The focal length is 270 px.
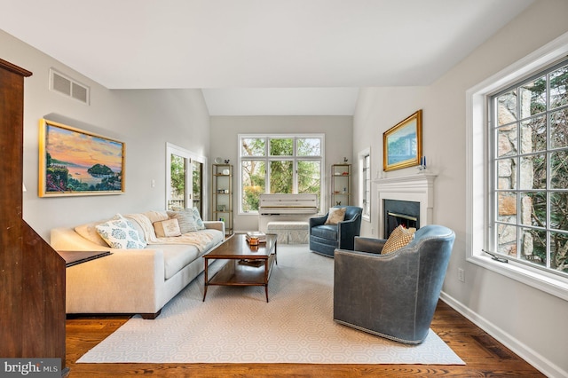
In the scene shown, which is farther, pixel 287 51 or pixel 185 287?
pixel 185 287

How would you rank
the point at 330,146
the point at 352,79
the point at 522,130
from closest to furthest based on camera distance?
the point at 522,130 < the point at 352,79 < the point at 330,146

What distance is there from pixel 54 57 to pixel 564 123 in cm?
409

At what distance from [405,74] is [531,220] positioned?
1751 mm

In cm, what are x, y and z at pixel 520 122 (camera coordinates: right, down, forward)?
(179, -50, 202)

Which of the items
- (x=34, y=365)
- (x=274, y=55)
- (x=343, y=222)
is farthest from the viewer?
(x=343, y=222)

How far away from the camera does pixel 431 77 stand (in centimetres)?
287

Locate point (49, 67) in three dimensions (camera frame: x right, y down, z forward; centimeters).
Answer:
(-218, -113, 247)

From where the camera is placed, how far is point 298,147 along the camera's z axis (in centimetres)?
683

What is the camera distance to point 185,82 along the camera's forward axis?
3043 millimetres

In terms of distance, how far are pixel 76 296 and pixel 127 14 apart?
7.60ft

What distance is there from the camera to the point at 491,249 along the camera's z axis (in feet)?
7.52

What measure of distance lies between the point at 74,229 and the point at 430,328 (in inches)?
134

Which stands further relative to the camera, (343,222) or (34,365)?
(343,222)

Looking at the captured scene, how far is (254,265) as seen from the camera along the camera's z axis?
336 centimetres

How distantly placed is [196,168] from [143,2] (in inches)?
179

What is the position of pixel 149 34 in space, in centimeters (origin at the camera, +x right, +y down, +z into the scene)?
(-106, -122, 209)

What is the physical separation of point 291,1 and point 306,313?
2482 mm

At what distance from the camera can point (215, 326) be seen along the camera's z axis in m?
2.23

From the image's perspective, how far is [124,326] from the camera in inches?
88.0

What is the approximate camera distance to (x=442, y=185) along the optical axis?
111 inches

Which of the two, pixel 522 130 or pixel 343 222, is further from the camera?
pixel 343 222

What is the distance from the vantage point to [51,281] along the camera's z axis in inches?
45.3
